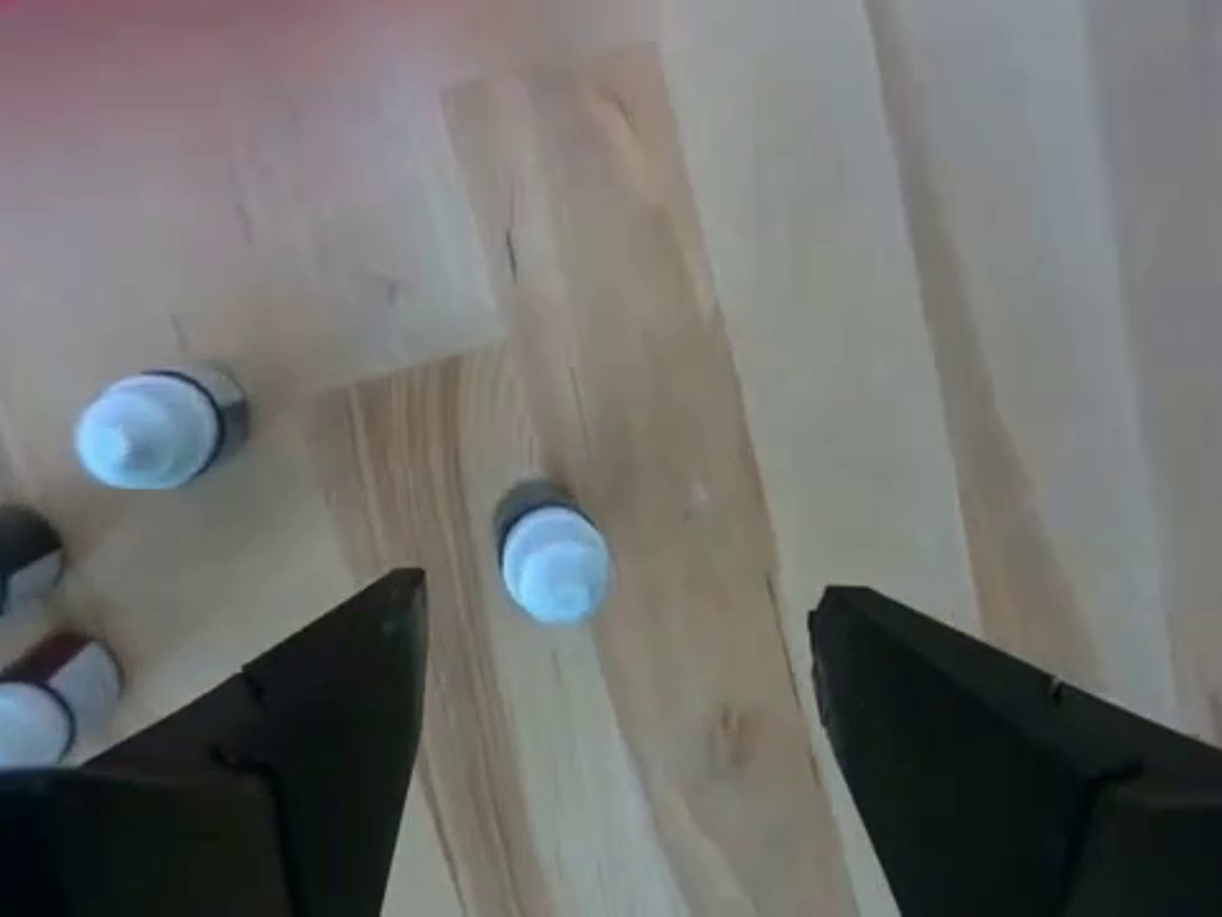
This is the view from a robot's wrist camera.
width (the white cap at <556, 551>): 1.8 cm
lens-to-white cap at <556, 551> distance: 13.0 cm
